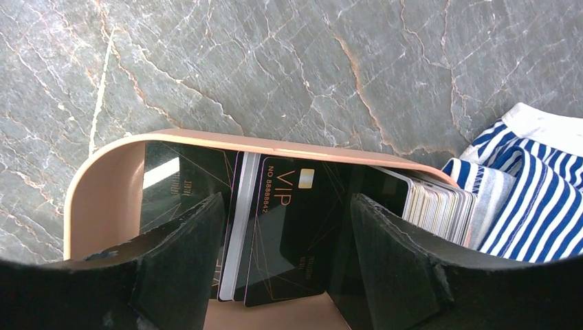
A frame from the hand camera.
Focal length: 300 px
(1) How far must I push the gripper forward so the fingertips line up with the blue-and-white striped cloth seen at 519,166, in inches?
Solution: 1.0 in along the approach axis.
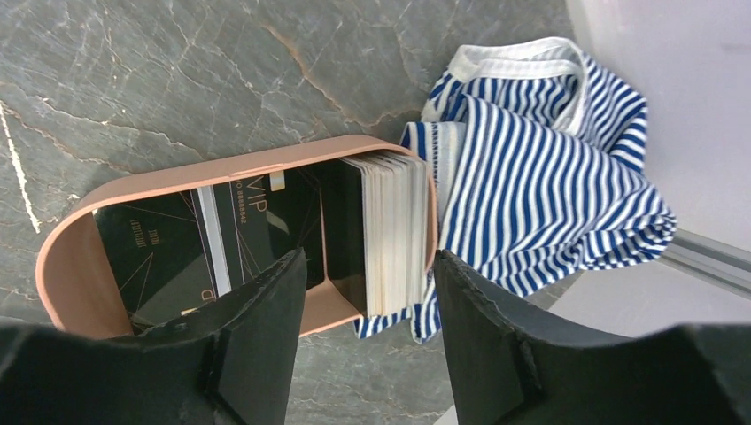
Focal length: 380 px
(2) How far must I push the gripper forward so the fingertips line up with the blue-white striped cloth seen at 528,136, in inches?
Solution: 4.5 in along the approach axis.
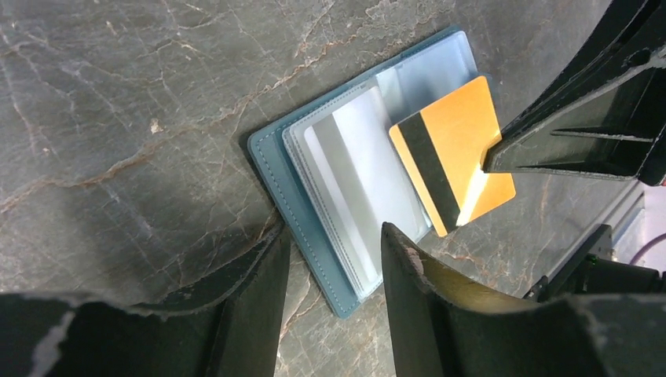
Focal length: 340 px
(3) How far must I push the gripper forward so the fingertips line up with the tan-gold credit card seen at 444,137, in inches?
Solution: 2.1 in along the approach axis.
